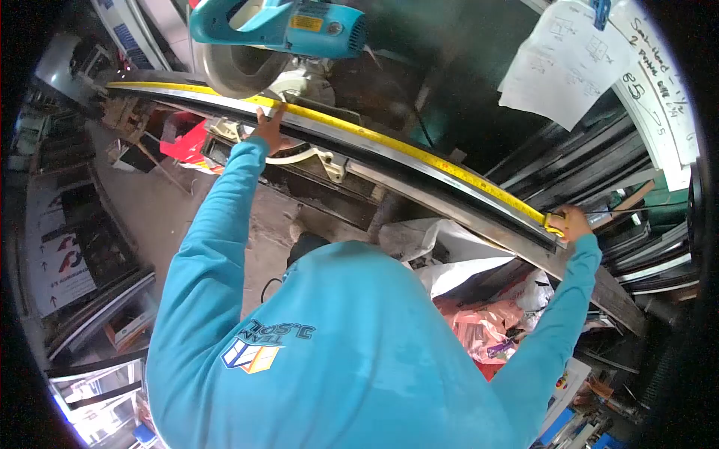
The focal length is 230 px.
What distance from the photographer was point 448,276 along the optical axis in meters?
0.71

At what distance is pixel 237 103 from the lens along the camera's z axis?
20.05 inches

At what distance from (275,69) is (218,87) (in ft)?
0.46

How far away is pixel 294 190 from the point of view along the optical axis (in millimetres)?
673

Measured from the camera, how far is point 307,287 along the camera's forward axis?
32.0cm

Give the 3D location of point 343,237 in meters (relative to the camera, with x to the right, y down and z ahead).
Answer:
(-0.078, 0.142, 1.467)

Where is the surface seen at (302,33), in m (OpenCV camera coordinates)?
(-0.083, -0.286, 0.270)

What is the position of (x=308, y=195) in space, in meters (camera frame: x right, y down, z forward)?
(-0.136, -0.059, 0.657)

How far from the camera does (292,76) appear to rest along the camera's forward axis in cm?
58.0

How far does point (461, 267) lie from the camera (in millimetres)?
685

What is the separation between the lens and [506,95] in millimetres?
236

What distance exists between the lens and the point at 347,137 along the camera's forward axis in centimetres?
51.1

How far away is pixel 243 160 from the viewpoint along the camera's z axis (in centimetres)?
37.5
